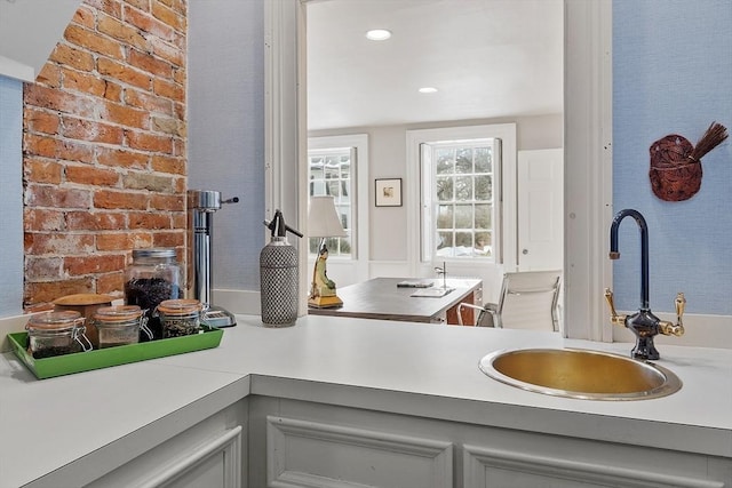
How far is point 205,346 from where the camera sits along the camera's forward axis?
1.27 metres

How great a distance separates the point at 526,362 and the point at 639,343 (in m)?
0.26

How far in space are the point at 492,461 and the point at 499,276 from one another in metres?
4.91

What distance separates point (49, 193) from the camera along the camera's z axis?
1.33 metres

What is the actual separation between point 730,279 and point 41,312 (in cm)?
173

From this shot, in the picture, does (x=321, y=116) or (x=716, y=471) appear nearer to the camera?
(x=716, y=471)

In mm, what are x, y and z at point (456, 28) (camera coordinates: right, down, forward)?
(537, -1278, 3010)

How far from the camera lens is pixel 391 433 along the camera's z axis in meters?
0.96

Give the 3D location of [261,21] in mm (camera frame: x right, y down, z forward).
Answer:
(-355, -756, 1727)

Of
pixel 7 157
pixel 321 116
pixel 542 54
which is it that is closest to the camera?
pixel 7 157

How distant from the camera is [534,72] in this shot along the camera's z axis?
3879 millimetres

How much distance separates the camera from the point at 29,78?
1.25 metres

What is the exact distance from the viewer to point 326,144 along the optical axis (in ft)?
20.7

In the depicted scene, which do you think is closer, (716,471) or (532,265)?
(716,471)

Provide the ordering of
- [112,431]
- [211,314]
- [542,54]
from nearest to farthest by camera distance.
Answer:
[112,431] < [211,314] < [542,54]

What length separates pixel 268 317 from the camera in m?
1.55

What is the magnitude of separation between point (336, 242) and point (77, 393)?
5519 mm

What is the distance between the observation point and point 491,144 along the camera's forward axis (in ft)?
18.8

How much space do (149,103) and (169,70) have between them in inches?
6.8

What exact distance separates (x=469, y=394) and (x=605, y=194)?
29.0 inches

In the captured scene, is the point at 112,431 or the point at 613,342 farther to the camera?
the point at 613,342

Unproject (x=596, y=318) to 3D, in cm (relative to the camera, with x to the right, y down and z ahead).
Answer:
(62, 20, 136)

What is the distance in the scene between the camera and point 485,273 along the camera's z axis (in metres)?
5.73
